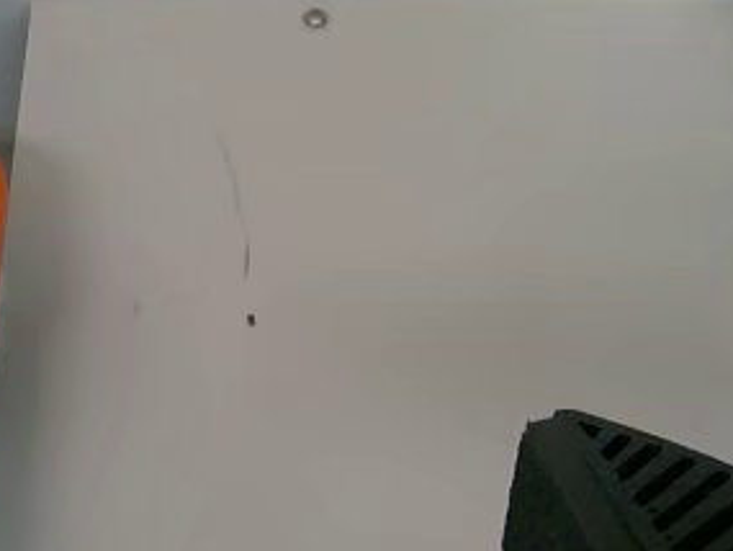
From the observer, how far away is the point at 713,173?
579mm

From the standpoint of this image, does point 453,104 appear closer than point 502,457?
No

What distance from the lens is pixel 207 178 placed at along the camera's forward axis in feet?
1.760

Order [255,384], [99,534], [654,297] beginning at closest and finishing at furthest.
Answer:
[99,534] → [255,384] → [654,297]

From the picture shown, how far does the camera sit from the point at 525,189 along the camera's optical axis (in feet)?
1.829

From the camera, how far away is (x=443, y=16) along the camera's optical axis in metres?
0.616

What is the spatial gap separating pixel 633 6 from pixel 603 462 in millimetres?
579

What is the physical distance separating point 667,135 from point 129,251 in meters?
0.303

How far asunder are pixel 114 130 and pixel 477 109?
20.2 centimetres

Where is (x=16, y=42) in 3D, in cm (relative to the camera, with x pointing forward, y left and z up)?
(61.8, 22.0, 14.7)

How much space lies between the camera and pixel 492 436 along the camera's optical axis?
48.1 centimetres

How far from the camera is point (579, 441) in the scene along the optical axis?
107 millimetres

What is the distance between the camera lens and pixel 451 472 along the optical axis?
1.537ft

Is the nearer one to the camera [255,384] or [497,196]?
[255,384]

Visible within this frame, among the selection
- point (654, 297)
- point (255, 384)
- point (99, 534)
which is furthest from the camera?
point (654, 297)

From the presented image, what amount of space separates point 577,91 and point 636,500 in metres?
0.522

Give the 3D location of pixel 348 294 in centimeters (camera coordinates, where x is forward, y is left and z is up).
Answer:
(51.0, 1.0, -1.0)

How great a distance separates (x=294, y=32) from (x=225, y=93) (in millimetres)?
61

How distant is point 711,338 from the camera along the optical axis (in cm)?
52.5

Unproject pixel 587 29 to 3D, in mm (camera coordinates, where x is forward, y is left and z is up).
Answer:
(624, -127, 143)

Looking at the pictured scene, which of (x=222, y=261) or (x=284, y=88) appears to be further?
(x=284, y=88)

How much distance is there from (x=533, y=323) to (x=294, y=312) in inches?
4.68

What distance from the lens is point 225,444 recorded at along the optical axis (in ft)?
1.509
